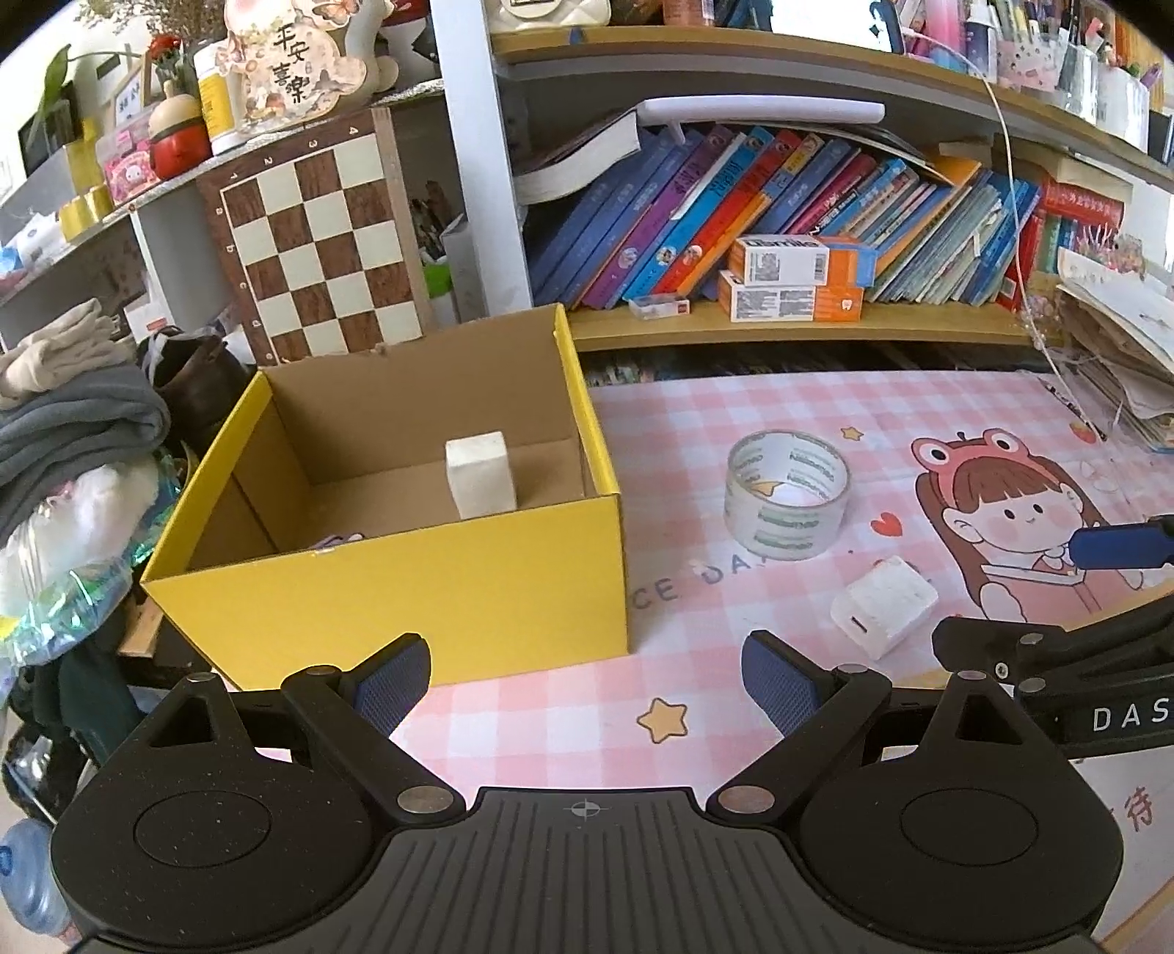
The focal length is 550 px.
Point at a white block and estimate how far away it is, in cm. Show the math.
Position in the image: (478, 475)
Edge pixels: (448, 482), (509, 470)
Size in pixels = √((509 - 448)² + (482 - 470)²) = 62 px
Physical size ≈ 4.2 cm
Depth = focal length · physical size / size in pixels = 550 · 4.2 / 62 = 37.3 cm
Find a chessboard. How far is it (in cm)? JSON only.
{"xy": [312, 220], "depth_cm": 30.4}
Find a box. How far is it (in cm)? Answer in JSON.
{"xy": [332, 445], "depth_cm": 41.0}
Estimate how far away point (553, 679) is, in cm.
28.7
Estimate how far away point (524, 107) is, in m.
0.552
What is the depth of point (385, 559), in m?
0.216
